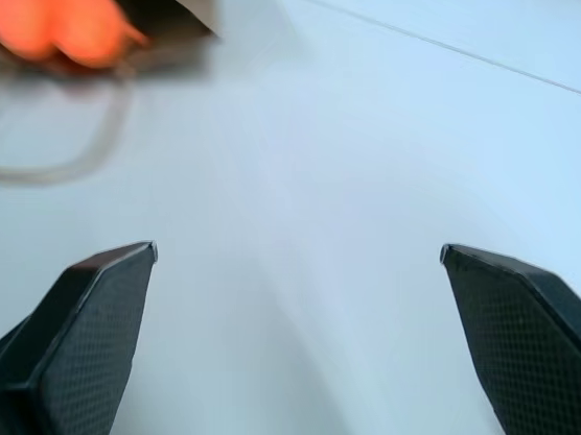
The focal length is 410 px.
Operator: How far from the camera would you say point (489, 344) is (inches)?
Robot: approximately 3.3 inches
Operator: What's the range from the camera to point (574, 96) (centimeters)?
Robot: approximately 33.4 centimeters
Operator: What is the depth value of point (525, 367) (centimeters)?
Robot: approximately 7.1 centimeters
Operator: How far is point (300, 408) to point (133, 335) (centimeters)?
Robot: approximately 8.3 centimeters
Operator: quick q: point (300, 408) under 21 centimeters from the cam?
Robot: yes
